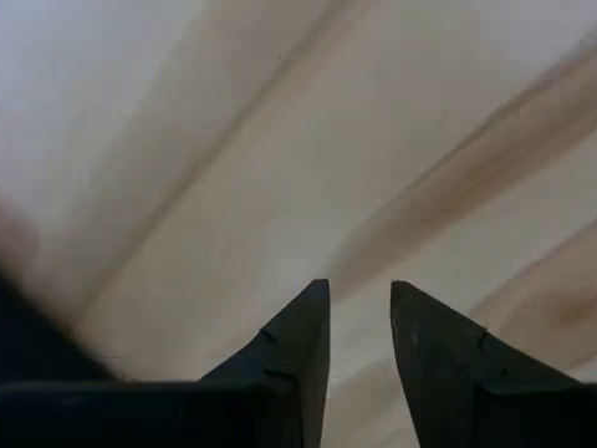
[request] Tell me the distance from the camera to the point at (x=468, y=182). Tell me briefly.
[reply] 12.2 centimeters, roughly.
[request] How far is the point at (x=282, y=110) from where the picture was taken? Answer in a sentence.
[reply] The camera is 13.2 centimeters from the point at (x=282, y=110).
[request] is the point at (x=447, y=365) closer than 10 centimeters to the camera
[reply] Yep.
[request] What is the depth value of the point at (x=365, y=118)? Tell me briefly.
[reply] Maybe 12.5 centimeters.
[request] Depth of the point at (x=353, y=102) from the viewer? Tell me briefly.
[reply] Roughly 12.4 centimeters.
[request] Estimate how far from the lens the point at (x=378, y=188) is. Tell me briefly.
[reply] Maybe 13.1 centimeters.
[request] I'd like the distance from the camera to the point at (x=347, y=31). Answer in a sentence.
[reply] I'd estimate 11.8 centimeters.
